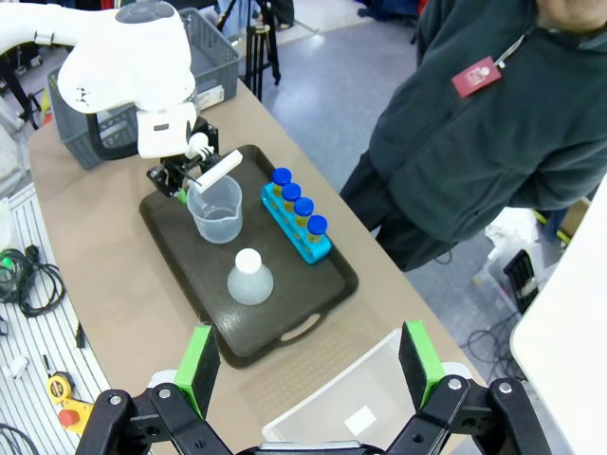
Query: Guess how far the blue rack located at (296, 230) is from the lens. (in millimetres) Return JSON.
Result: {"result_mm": 630}
